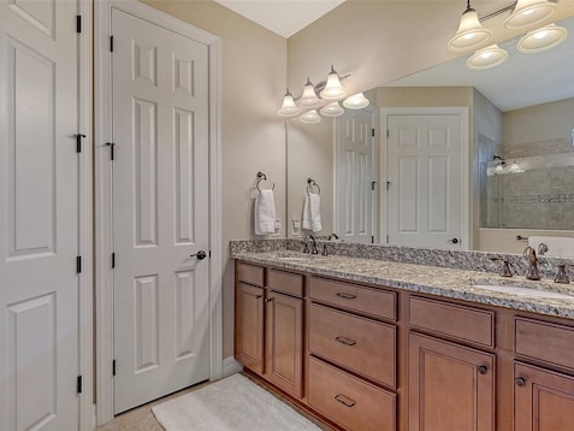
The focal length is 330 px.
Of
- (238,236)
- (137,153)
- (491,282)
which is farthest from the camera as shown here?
(238,236)

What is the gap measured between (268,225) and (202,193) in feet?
1.88

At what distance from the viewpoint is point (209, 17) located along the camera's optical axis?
2430mm

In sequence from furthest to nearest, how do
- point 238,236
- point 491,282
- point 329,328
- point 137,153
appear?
point 238,236, point 137,153, point 329,328, point 491,282

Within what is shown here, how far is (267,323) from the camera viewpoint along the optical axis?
2187mm

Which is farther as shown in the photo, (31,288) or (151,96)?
(151,96)

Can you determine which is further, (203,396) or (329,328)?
(203,396)

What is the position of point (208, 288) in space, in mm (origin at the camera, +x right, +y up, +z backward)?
(-562, -529, -2389)

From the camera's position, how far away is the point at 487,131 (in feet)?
5.72

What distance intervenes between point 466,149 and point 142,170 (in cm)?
196

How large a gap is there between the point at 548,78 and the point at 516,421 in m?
1.53

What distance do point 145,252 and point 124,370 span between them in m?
0.71

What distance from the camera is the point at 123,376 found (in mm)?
2009

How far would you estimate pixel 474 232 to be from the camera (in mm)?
1756

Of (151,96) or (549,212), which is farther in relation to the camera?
(151,96)

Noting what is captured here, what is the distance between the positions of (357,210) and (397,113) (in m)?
0.71

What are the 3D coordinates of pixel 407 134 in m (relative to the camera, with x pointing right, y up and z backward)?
(0.79, 0.53, -2.08)

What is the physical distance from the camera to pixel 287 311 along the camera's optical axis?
202 cm

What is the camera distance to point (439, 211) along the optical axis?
1916 millimetres

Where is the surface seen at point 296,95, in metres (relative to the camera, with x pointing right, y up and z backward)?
(0.09, 1.04, -2.83)

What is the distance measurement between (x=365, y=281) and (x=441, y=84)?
1276 millimetres

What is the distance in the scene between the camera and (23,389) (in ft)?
4.96

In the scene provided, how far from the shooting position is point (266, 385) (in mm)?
2290
